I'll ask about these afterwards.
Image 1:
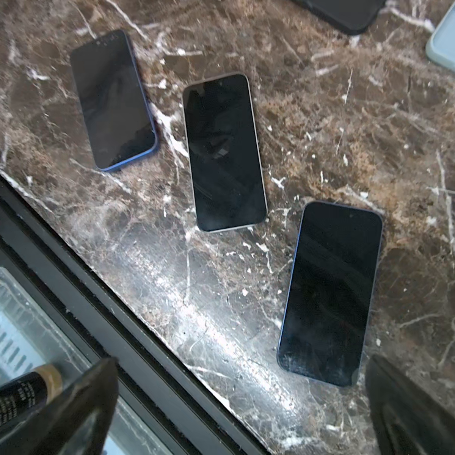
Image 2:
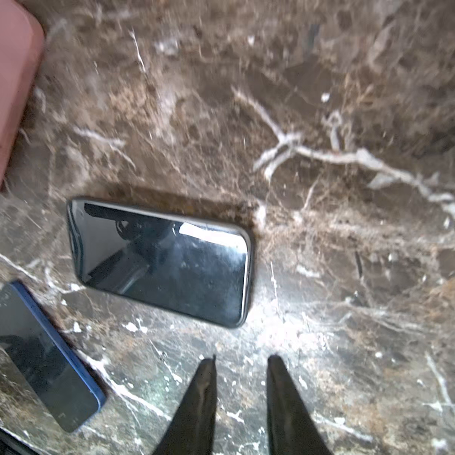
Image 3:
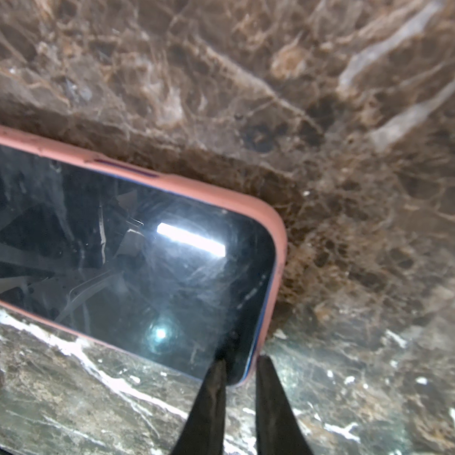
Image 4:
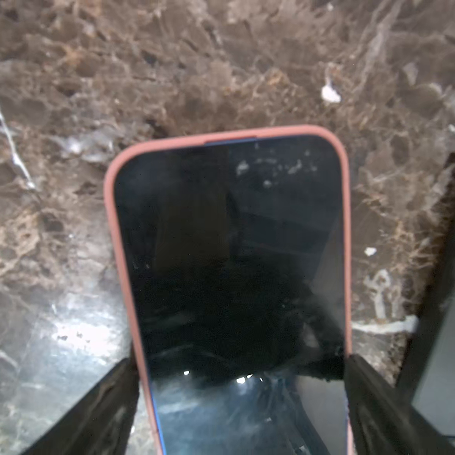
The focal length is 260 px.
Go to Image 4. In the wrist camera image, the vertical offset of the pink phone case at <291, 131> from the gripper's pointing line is 77mm up.
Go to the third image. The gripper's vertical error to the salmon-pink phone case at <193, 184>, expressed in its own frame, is 63mm up.
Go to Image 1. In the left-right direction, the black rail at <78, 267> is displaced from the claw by 168mm to the left.
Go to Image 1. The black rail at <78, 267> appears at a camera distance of 266mm.
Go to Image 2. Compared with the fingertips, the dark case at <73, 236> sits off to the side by 133mm to the left.
